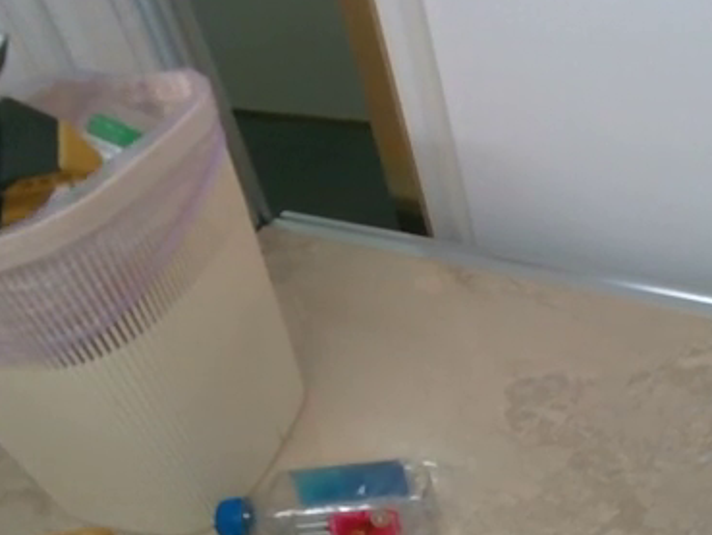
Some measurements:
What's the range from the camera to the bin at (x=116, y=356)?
49.0 cm.

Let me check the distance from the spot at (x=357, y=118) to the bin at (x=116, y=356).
260.2 cm.

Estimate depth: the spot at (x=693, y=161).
69.3 cm.

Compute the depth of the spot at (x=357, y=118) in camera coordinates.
300.9 cm.

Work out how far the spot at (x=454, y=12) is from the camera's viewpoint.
77.4 cm.

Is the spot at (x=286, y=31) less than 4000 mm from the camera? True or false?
True.

